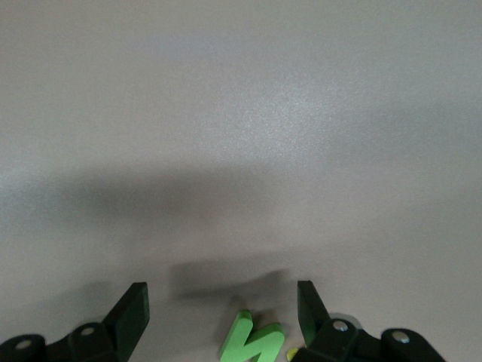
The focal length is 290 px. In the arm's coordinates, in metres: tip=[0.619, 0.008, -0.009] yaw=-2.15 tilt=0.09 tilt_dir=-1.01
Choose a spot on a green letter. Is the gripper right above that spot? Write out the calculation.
Green letter: at (243, 345)
Where the gripper would land: (223, 288)
Gap right in the picture ≈ 0.011 m
Gap up in the picture ≈ -0.028 m
Picture right, in the arm's axes = (cos(yaw), sin(yaw)) = (cos(-2.15), sin(-2.15)) = (-0.547, -0.837)
Picture up, in the arm's axes = (-sin(yaw), cos(yaw)) = (0.837, -0.547)
Move = gap right × picture right + gap up × picture up = 0.011 × (-0.547, -0.837) + (-0.028) × (0.837, -0.547) = (-0.029, 0.006) m
New position = tip + move = (0.619, 0.008) + (-0.029, 0.006) = (0.590, 0.014) m
Distance to move = √((-0.029)² + 0.006²) = 0.030 m
Lined up (within 0.02 m)? 0.030 ≥ 0.02, so no
